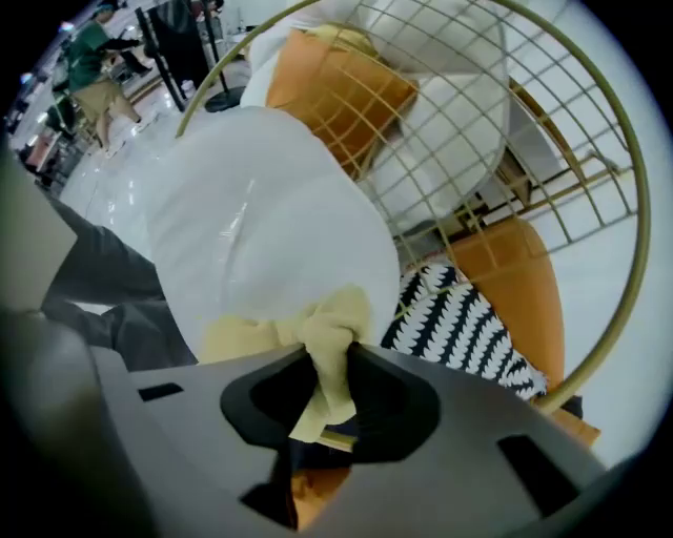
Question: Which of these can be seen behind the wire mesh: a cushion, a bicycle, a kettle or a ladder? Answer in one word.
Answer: Cushion

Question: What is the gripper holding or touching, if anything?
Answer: A pale yellow cloth

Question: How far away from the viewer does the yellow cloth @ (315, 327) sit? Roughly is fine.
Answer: 10 cm

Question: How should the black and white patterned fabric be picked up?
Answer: Pinch a loose fold and lift gently

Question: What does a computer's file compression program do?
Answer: It makes files take up less storage space.

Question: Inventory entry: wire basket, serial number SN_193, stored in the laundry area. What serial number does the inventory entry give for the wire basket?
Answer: The wire basket's serial number is SN_193.

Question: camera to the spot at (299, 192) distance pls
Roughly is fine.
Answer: 20 cm

